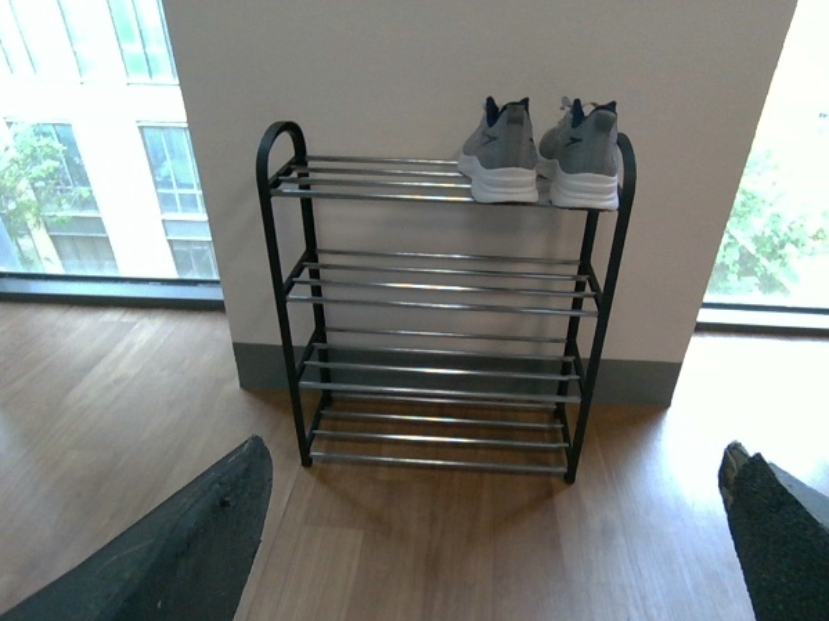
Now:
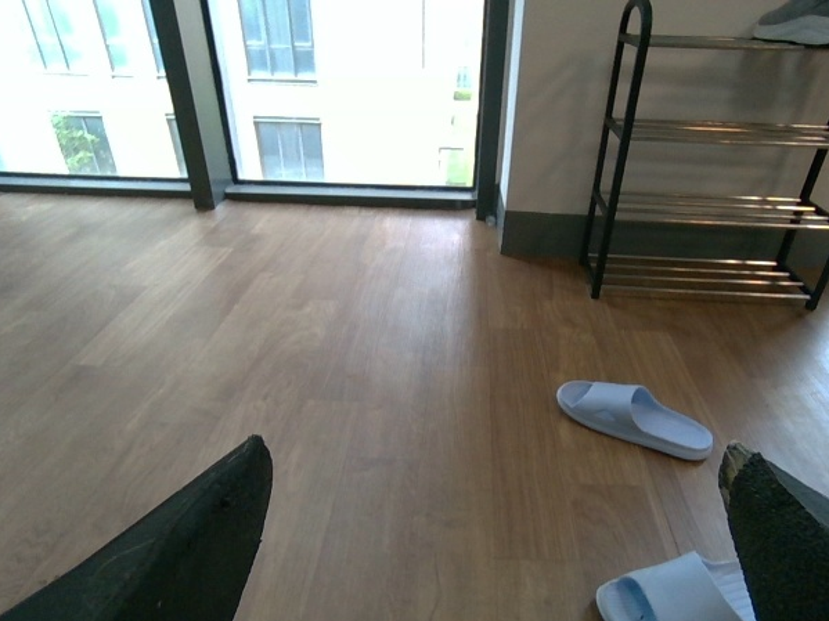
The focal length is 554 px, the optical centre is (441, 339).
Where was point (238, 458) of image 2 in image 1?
on the gripper
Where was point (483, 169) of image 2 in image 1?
hidden
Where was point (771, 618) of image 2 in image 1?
on the gripper
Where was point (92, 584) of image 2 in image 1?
on the gripper
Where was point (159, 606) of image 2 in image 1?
on the gripper
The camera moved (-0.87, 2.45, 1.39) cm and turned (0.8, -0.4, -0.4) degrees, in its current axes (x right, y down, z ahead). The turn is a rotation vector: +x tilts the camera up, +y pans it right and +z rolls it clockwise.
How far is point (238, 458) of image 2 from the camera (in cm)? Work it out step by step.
In image 1: it moves with the camera, so can't triangulate
Depth by eye ≈ 9.0 cm
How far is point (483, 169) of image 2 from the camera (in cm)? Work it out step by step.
In image 1: hidden, so can't triangulate
Depth by eye ≈ 150.5 cm
